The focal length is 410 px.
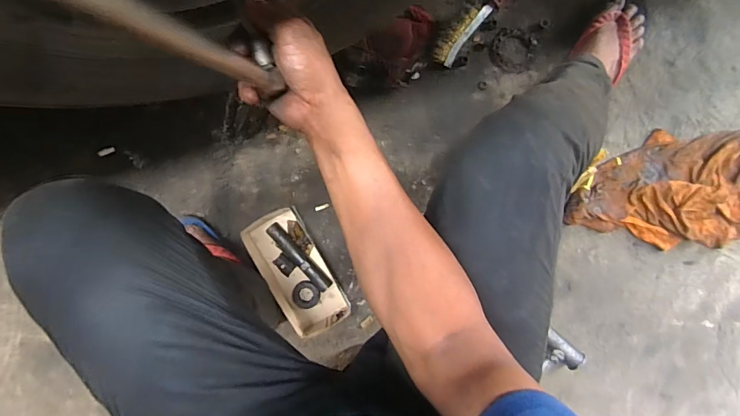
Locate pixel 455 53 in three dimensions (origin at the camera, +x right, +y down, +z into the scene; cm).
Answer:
(15.7, -28.3, 76.0)

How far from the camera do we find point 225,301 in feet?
1.404

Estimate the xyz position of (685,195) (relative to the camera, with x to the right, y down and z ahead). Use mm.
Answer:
(550, -21, 722)

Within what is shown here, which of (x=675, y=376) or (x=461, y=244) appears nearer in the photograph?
(x=461, y=244)

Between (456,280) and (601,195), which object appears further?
(601,195)

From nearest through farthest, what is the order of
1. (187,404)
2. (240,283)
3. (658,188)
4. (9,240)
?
1. (9,240)
2. (187,404)
3. (240,283)
4. (658,188)

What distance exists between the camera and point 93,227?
1.116 ft

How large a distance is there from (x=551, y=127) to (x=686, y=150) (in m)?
0.556

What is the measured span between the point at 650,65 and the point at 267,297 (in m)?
0.804

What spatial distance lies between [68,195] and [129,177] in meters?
0.484

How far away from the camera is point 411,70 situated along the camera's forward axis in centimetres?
75.6

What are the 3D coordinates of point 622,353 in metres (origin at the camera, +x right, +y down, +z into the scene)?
(0.473, 0.272, 0.775)

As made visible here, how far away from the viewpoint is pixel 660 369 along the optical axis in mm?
780

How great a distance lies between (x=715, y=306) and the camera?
0.767m

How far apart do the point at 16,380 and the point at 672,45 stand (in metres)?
1.376

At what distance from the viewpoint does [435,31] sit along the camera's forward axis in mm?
762

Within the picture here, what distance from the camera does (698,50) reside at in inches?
29.73

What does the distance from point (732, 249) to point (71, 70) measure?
1102mm

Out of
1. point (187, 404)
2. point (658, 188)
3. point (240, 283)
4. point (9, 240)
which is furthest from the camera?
point (658, 188)

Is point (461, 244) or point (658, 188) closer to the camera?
point (461, 244)

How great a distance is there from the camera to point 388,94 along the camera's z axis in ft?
2.542

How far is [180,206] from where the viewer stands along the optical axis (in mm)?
801

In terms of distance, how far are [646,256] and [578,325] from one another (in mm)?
179
